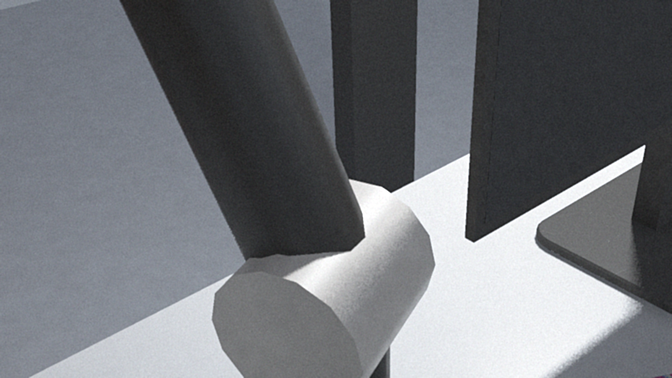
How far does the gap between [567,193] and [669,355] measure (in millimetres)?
229

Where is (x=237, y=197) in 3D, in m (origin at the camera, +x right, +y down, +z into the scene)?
(-0.044, 0.004, 0.356)

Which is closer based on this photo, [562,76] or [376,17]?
[562,76]

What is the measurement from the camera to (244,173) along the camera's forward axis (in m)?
0.349

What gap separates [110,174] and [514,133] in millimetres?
2471

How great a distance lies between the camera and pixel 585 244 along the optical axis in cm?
68.6

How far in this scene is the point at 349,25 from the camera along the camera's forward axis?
1958 mm

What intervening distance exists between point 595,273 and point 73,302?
5.880 ft

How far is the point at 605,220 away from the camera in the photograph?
717 mm

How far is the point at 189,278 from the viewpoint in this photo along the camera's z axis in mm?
2245

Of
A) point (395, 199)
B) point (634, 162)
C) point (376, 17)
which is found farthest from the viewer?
point (376, 17)

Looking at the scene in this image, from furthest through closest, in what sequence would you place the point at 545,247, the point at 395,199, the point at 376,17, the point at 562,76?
1. the point at 376,17
2. the point at 545,247
3. the point at 562,76
4. the point at 395,199

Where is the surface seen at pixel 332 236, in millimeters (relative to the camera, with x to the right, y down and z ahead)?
(-2, 22, 365)

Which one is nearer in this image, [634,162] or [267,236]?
[267,236]

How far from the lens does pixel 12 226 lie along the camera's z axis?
2510mm

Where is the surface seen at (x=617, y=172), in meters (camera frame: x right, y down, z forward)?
(0.289, -0.017, 0.810)

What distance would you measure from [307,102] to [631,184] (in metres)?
0.512

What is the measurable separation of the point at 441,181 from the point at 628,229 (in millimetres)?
190

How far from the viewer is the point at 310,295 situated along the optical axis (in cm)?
34.5

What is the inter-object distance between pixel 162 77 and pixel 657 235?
1.665 feet

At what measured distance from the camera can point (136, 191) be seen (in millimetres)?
2672

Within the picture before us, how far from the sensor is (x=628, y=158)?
0.833 metres
